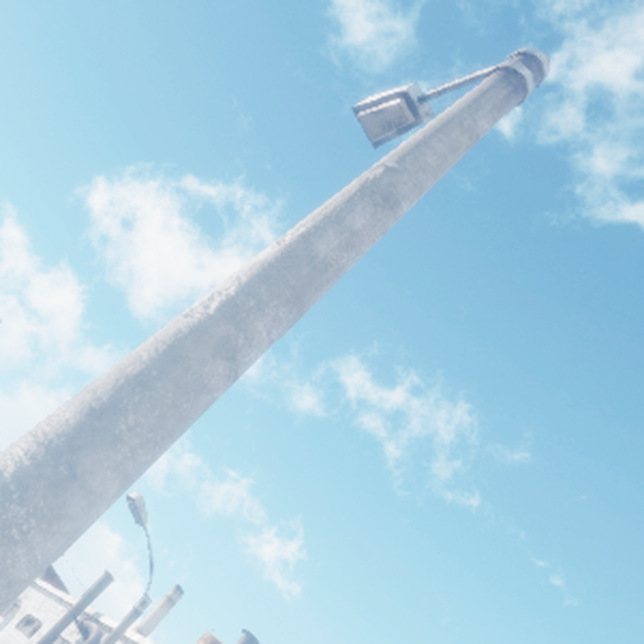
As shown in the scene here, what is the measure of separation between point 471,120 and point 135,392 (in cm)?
255

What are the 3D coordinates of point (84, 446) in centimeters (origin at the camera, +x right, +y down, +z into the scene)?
(-77, 39, 218)

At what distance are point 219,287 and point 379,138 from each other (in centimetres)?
463

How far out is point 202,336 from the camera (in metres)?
2.54

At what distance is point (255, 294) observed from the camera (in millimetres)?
2736

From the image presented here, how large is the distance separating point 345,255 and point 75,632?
1587 inches

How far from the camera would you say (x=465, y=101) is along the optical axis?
13.1 ft

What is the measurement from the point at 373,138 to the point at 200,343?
4956 millimetres

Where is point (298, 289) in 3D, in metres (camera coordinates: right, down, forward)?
(-0.11, -0.15, 2.87)

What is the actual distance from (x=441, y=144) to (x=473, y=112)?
16.4 inches

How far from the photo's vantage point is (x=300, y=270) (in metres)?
2.89

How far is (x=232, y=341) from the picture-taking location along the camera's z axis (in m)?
2.60

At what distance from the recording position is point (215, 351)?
2.55 meters

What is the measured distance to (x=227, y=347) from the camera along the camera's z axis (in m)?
2.58

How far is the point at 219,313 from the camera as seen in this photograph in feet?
8.62

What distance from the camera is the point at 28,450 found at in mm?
2126

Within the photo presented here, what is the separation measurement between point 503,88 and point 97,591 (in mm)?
39416

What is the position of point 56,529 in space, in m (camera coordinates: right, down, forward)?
(-0.82, 0.62, 2.08)
